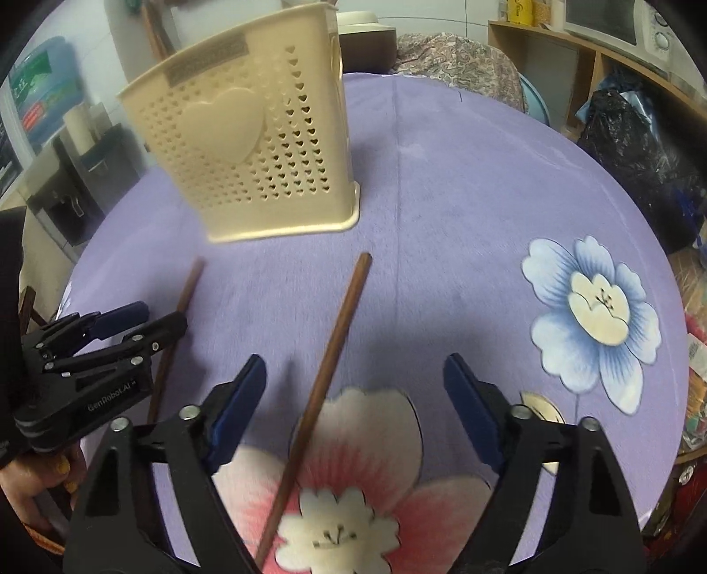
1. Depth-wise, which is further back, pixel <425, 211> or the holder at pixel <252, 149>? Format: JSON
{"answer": "pixel <425, 211>"}
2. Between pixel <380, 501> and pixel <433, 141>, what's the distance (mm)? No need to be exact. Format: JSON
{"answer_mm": 307}
